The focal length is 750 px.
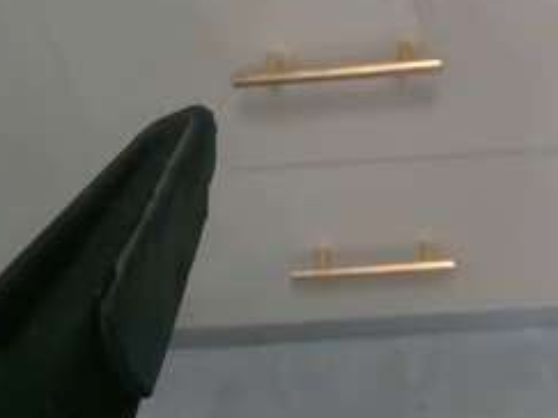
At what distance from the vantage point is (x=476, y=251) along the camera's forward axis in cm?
72.3

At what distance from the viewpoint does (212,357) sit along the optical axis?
0.82 metres

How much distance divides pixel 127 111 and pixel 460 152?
0.27 m

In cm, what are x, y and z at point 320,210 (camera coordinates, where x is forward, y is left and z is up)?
(69.6, -4.0, 0.0)

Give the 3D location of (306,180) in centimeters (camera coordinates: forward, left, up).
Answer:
(66.5, -2.6, 2.6)

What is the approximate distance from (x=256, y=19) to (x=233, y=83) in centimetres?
5.0

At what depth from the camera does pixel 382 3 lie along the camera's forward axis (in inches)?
20.38

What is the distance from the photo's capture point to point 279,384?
2.571 feet

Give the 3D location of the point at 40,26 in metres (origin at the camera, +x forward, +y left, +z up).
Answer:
(0.571, 0.164, 0.131)

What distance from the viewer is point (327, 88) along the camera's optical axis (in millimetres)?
584

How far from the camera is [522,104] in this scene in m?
0.57

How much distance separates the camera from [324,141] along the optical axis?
62.8 centimetres

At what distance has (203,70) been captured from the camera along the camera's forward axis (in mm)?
584

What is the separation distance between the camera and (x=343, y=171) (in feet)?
2.14
